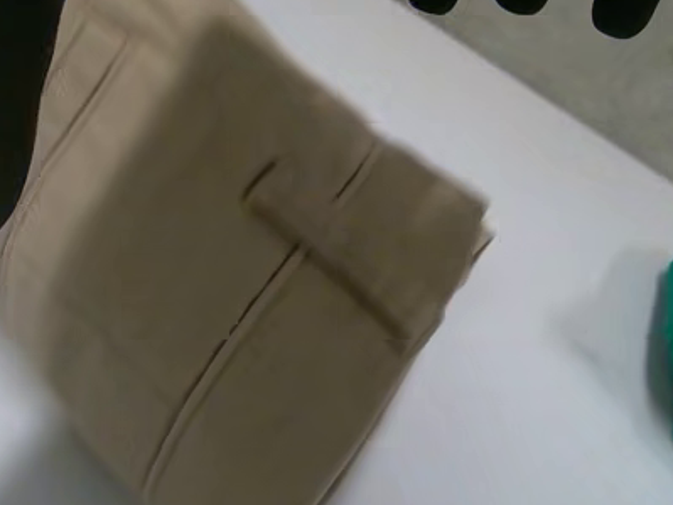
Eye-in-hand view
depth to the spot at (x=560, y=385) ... 34 centimeters
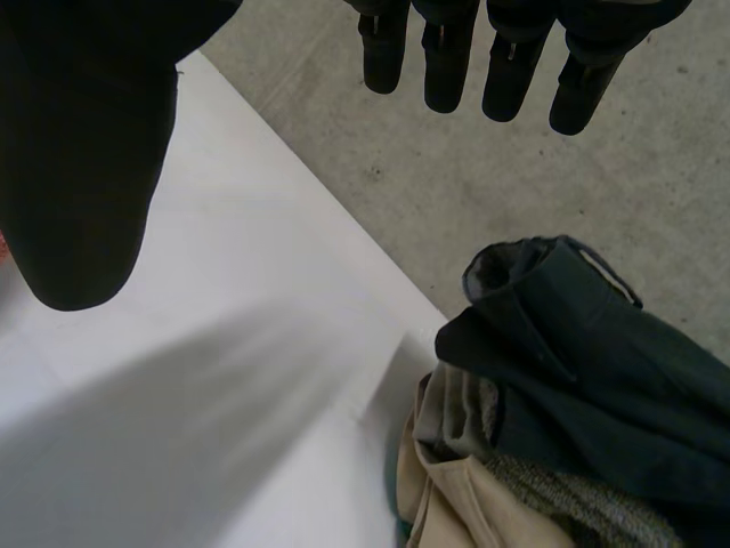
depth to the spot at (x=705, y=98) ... 55 centimeters
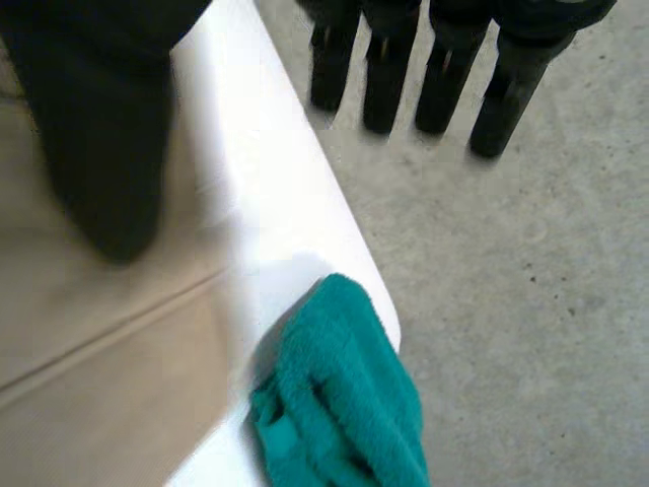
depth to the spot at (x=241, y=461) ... 22 centimeters
